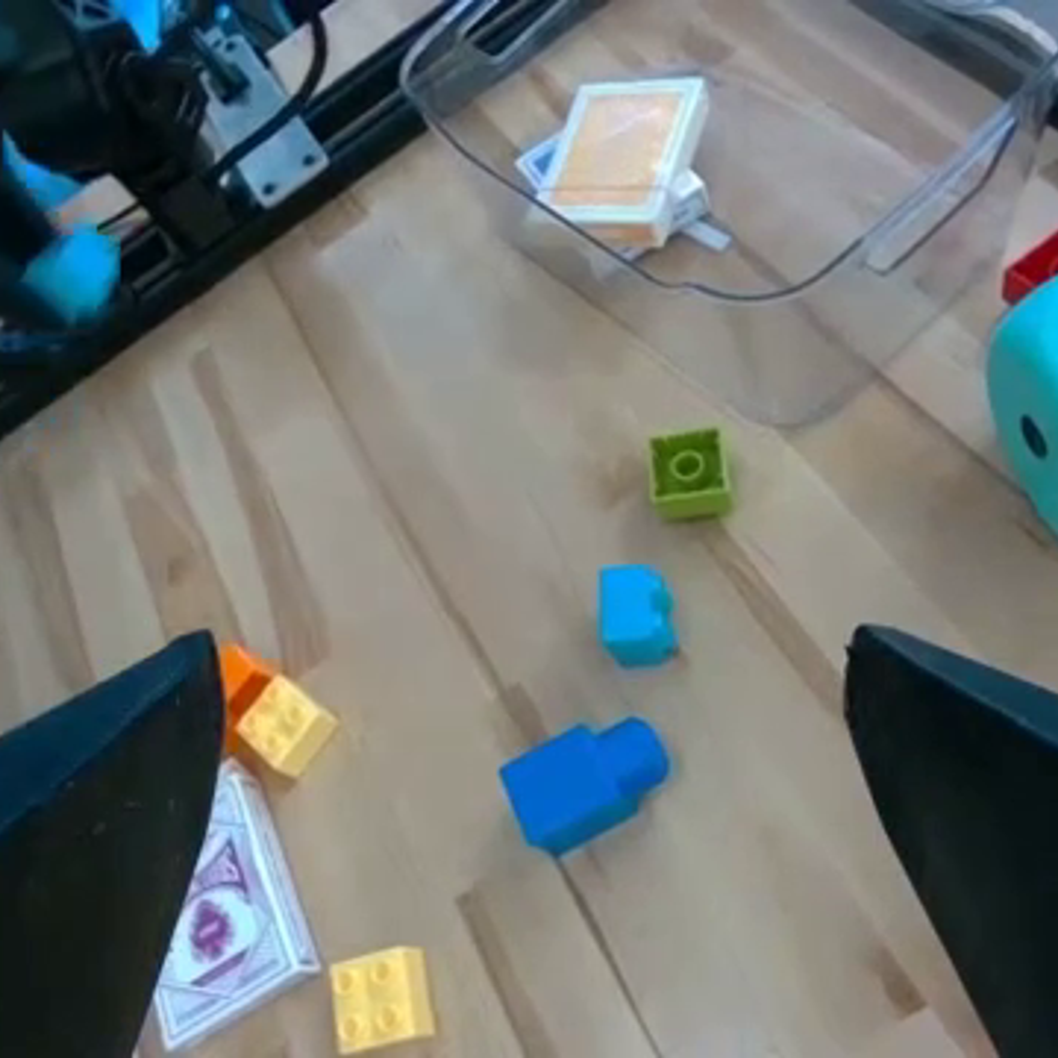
The small blue block @ (580, 780) lies at roughly 34.9 cm from the camera.
The physical length of the small blue block @ (580, 780) comes to roughly 6.0 cm.
The width of the small blue block @ (580, 780) is 3.6 cm.
The image puts the yellow block @ (377, 983) at a depth of 35.8 cm.
